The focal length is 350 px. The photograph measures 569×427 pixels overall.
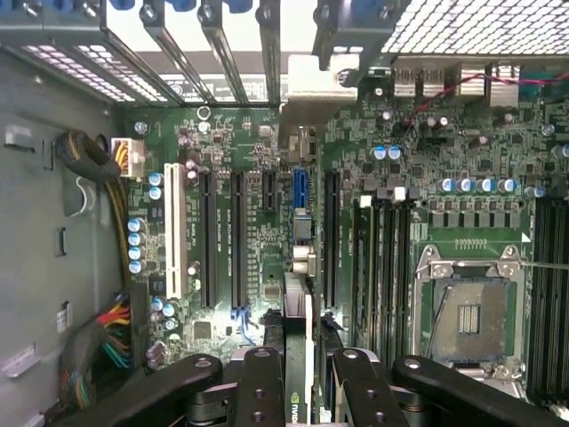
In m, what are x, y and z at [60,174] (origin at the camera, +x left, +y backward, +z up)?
(0.113, -0.175, 0.022)

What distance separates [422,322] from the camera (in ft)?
0.78

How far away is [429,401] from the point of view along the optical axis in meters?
0.09

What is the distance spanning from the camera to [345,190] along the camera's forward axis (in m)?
0.23

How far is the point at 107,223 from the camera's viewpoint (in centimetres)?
21.9

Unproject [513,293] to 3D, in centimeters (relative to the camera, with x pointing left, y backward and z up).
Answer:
(-15.7, -23.7, -5.2)

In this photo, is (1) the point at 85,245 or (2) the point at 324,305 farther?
(2) the point at 324,305

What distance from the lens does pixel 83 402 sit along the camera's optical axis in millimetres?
170

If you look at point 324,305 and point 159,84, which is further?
point 324,305

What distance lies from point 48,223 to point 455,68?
0.24 meters

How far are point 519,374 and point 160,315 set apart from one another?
24.7cm

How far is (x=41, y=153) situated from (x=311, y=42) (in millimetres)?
132

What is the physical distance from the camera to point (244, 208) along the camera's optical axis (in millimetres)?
232

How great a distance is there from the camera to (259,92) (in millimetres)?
205

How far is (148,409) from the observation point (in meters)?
0.08

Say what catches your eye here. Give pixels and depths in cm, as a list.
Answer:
- motherboard (356, 177): 23.3 cm
- gpu (297, 356): 13.0 cm

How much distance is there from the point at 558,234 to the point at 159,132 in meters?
0.28

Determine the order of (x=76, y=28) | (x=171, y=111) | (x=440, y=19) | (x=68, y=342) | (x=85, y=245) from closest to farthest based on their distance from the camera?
1. (x=76, y=28)
2. (x=440, y=19)
3. (x=68, y=342)
4. (x=85, y=245)
5. (x=171, y=111)
